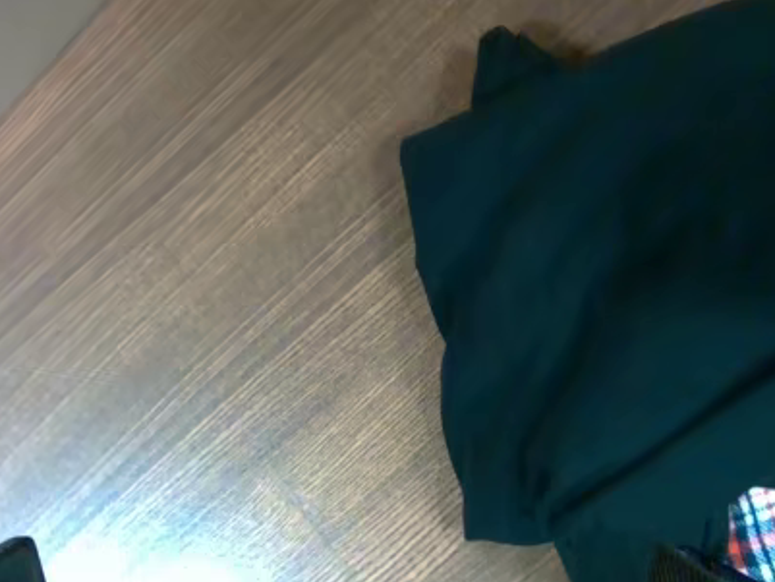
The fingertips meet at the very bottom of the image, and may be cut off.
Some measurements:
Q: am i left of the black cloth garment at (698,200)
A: Yes
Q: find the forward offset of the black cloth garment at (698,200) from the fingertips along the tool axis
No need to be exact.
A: 17 centimeters
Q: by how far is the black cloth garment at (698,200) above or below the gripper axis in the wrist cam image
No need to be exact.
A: Up by 2 centimeters
